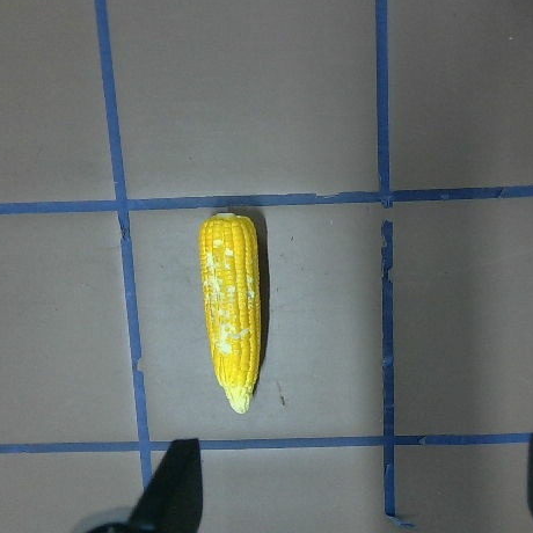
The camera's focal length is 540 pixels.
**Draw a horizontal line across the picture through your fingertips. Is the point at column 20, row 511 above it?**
No.

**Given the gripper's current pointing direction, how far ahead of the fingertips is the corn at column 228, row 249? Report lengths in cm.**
Still 28.3 cm.

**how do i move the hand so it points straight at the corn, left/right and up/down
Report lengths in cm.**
Translate 8.8 cm left and 3.2 cm up.

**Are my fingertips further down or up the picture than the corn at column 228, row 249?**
The fingertips are further down in the picture.

